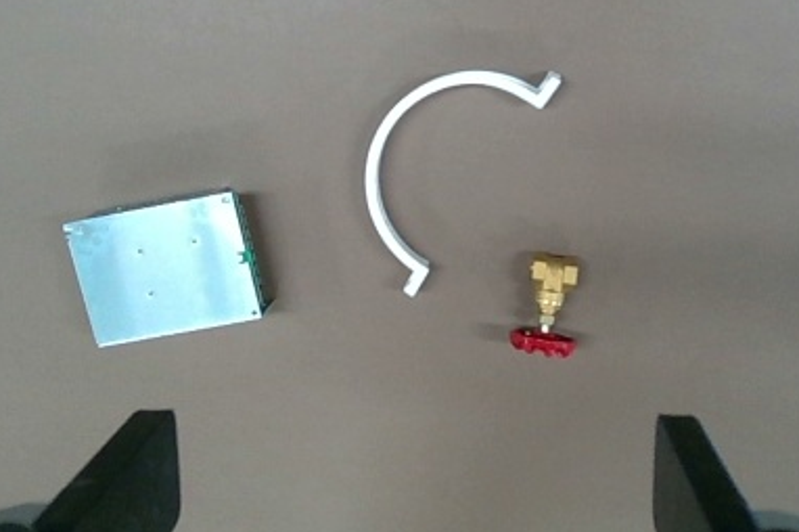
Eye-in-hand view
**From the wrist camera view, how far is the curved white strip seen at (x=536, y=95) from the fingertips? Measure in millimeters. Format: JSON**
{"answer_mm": 442}

